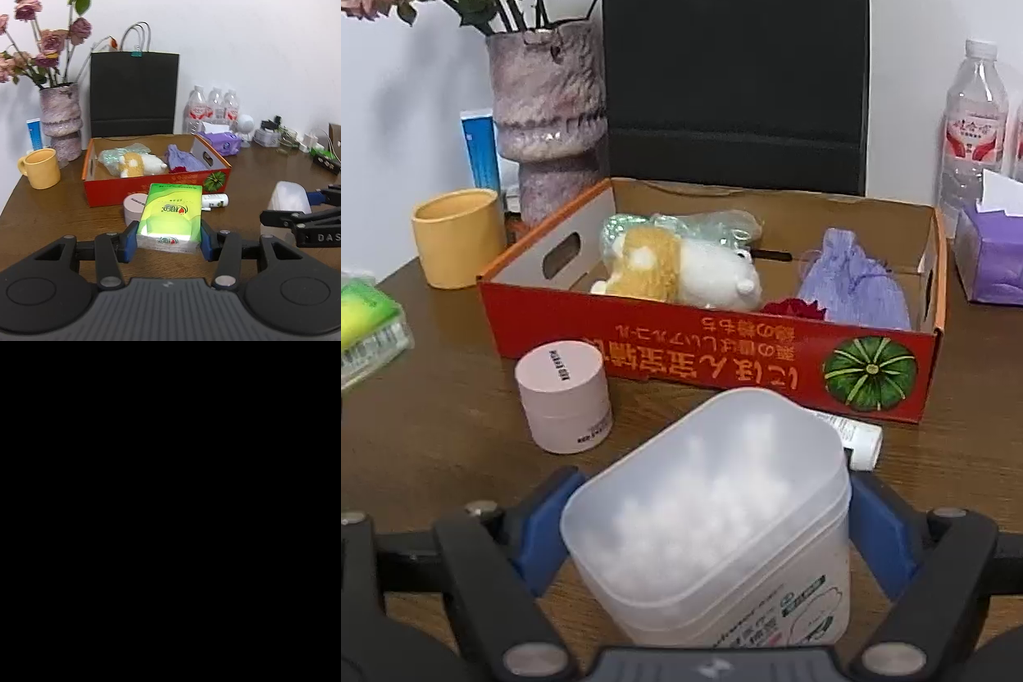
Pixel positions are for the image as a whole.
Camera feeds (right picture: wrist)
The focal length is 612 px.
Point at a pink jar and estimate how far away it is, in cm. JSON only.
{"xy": [563, 399], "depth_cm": 35.1}
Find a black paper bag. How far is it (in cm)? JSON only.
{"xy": [738, 57], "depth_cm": 51.5}
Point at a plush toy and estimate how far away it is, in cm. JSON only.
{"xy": [676, 267], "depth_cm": 46.6}
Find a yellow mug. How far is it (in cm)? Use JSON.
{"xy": [456, 238], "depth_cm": 55.7}
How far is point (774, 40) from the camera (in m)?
0.496
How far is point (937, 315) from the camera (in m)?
0.359
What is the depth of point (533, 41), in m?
0.557
